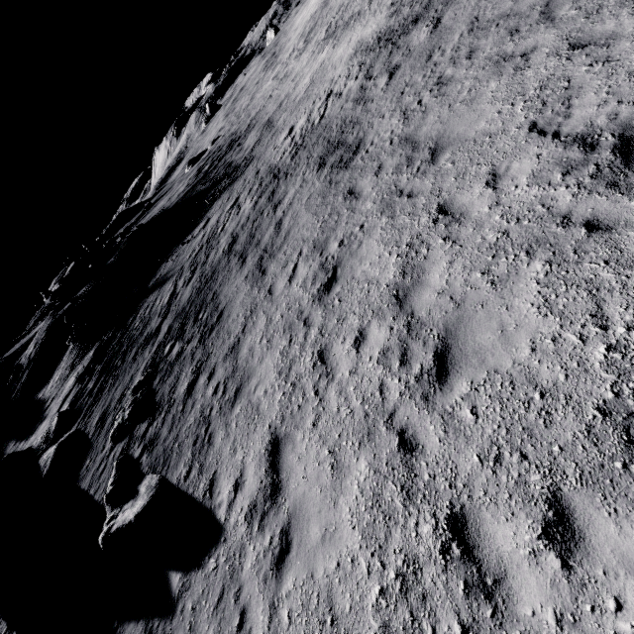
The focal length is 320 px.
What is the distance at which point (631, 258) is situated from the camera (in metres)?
4.00

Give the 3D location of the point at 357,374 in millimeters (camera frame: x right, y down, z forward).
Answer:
(785, 1133, 6199)

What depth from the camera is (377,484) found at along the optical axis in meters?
4.83

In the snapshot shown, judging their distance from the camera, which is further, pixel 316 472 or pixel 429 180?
pixel 429 180

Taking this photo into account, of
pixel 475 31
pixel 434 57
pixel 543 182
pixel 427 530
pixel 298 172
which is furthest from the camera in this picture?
pixel 298 172

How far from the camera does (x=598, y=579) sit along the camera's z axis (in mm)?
2932

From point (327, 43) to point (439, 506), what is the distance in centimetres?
3433

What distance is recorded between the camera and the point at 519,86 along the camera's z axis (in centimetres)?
705

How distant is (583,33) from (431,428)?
28.0 ft

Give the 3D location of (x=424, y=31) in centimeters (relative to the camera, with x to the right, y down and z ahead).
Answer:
(423, -1125, 1248)

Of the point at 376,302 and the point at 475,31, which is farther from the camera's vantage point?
the point at 475,31

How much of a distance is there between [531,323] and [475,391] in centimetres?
124

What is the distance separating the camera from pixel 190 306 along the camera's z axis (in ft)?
48.4

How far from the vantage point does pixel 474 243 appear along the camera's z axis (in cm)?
581

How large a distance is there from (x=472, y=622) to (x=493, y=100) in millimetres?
9608

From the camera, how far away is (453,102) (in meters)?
8.60

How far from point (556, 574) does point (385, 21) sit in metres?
23.0

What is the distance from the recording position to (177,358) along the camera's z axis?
1266 cm

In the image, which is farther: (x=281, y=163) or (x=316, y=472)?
(x=281, y=163)

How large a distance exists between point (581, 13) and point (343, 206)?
6560mm

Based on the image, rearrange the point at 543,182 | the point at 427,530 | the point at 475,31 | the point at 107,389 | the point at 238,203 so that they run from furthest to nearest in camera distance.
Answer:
the point at 238,203
the point at 107,389
the point at 475,31
the point at 543,182
the point at 427,530

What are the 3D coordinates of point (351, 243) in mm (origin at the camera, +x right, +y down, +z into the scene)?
(932, -2013, 8648)

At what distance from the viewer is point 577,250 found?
14.8 feet
